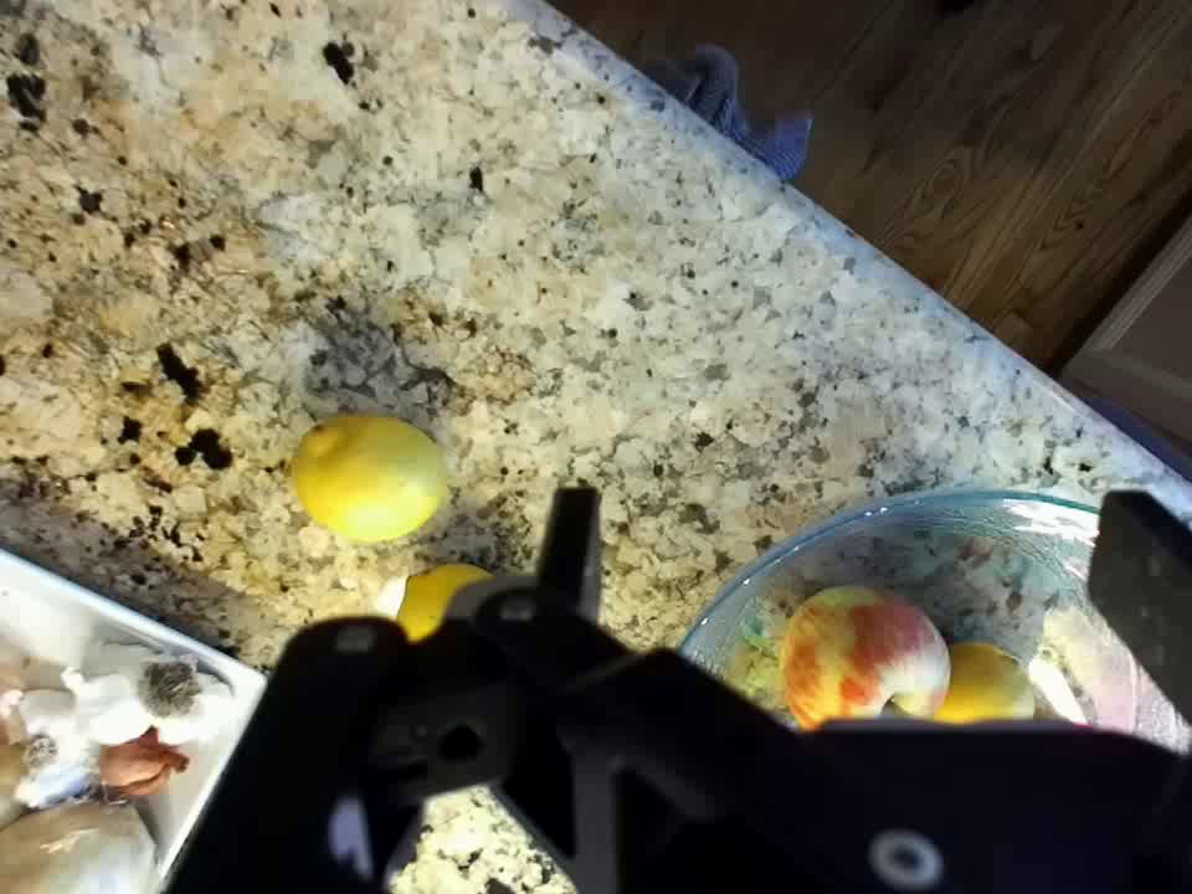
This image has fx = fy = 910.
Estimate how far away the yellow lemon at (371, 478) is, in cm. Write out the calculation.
True size ≈ 6.7 cm
Endpoints: (292, 478), (445, 478)
Size in the image = 445 − 292 = 153 px
Depth = focal length × true size / size in the image = 910 × 6.7 / 153 = 39.8 cm
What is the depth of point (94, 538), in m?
0.479
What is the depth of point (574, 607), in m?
0.124
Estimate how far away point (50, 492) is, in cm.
47.0
